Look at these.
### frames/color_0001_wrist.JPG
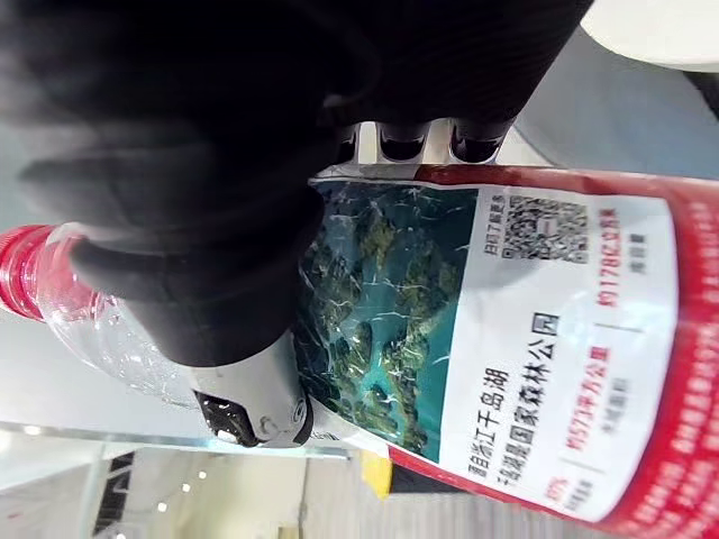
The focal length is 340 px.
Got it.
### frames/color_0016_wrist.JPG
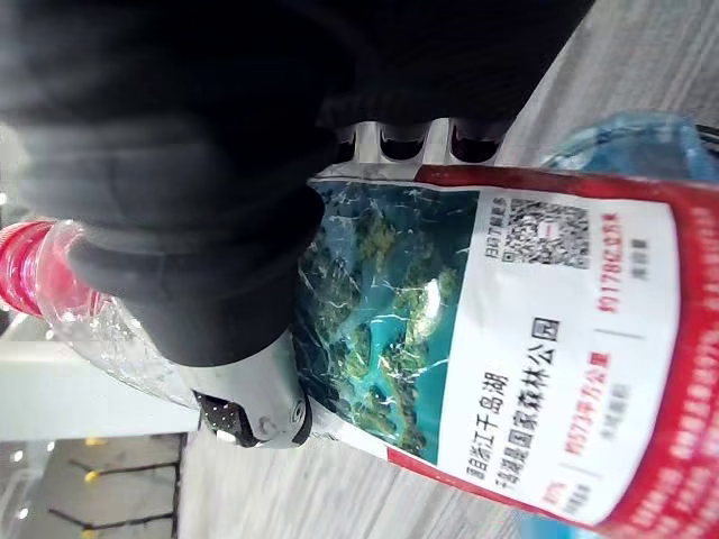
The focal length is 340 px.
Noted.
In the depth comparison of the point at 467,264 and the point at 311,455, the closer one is the point at 467,264.
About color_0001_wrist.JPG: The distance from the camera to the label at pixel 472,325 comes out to 66 mm.
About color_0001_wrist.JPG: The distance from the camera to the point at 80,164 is 46 mm.
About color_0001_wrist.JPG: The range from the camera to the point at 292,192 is 56 mm.
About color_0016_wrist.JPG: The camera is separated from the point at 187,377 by 71 mm.
